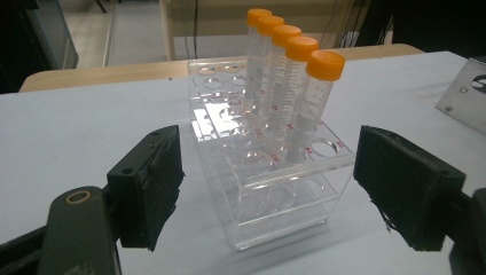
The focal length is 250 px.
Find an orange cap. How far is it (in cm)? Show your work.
Pixel: (324, 68)
Edges: (309, 61), (342, 69)
Size in pixels = √((342 − 309)² + (69 − 61)²) = 34 px
True size ≈ 1.9 cm
Depth = focal length × true size ÷ size in pixels = 250 × 1.9 ÷ 34 = 14.0 cm
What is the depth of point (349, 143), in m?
0.276
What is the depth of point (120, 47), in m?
2.054
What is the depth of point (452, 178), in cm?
6.5
